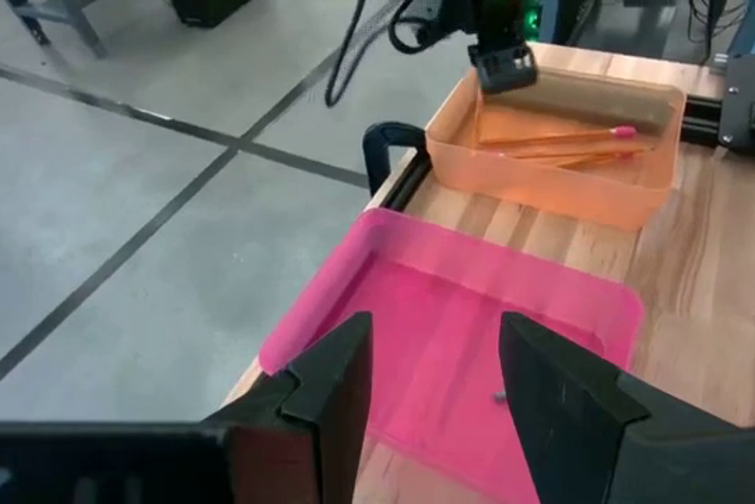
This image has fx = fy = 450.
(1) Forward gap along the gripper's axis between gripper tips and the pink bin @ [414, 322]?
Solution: 28.9 centimetres.
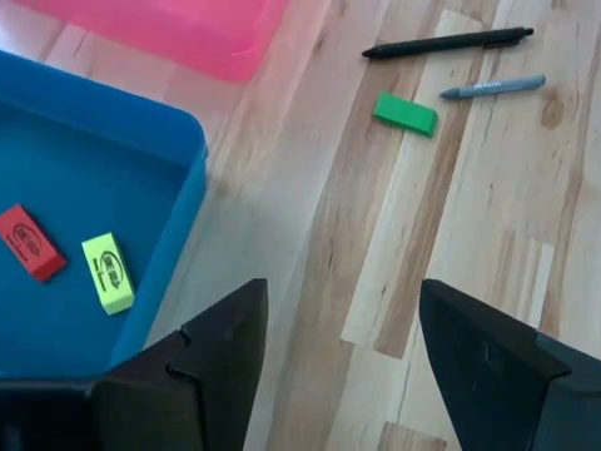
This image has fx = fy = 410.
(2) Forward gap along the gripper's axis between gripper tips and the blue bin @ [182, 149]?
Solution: 17.5 centimetres.
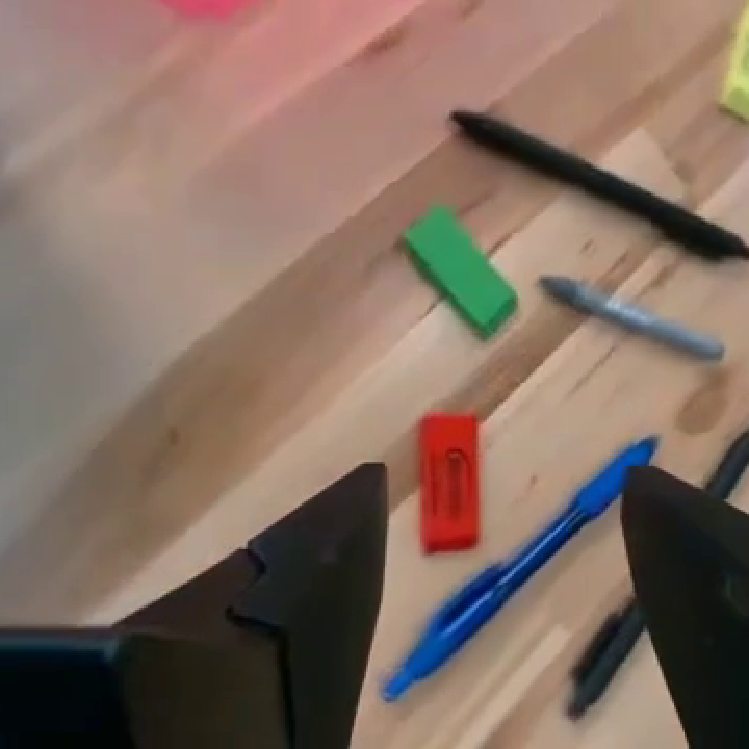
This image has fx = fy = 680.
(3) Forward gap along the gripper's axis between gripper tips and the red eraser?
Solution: 12.3 centimetres.
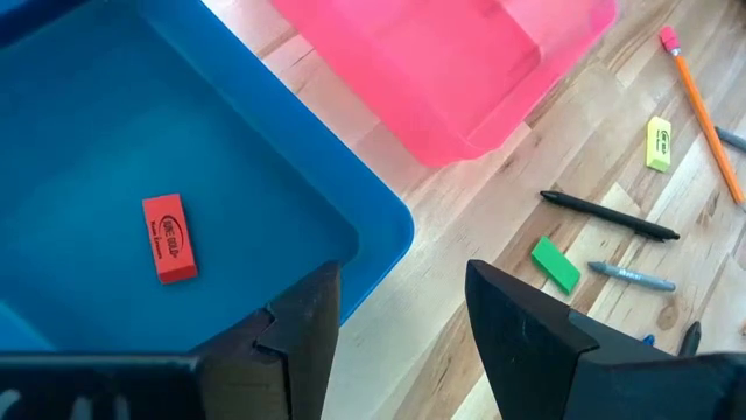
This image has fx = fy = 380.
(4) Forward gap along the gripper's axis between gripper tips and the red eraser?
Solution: 10.3 centimetres.
